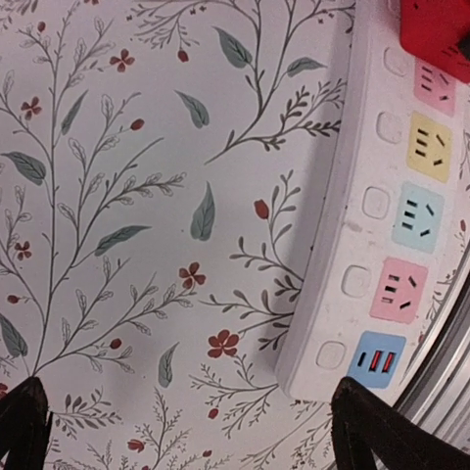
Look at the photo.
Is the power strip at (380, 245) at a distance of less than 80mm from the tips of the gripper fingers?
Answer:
no
